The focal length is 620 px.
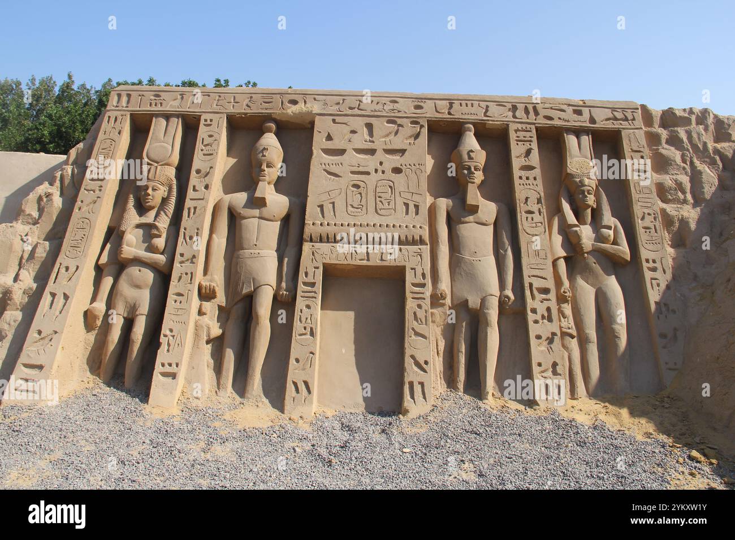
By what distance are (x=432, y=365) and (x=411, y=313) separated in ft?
2.24

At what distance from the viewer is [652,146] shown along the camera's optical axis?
924 cm

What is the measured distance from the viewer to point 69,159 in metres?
9.08

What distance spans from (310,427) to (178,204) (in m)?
3.81

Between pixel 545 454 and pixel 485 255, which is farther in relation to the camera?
pixel 485 255

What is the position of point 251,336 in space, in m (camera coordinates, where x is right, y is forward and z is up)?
(-1.47, 7.84, -0.84)

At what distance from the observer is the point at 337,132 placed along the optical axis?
889 cm

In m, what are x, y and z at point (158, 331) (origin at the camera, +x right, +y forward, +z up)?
(-2.74, 8.10, -0.80)

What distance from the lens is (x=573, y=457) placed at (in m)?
6.27

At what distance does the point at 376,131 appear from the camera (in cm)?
890

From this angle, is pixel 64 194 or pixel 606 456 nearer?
pixel 606 456

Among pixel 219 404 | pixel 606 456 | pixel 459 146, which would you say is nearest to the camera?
pixel 606 456

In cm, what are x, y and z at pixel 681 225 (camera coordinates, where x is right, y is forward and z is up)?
(440, 869, 63)

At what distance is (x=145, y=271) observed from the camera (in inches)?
319

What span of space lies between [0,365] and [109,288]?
5.08 ft

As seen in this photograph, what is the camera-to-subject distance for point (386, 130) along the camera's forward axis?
29.3 ft

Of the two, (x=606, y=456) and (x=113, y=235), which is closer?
(x=606, y=456)

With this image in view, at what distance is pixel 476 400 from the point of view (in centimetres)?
747

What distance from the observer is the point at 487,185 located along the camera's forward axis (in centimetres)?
898

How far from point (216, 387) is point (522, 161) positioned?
517 cm

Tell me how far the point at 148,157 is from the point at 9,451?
14.1 feet

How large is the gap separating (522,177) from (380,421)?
3.95m

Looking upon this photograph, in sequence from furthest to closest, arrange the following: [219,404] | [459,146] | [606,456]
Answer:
1. [459,146]
2. [219,404]
3. [606,456]
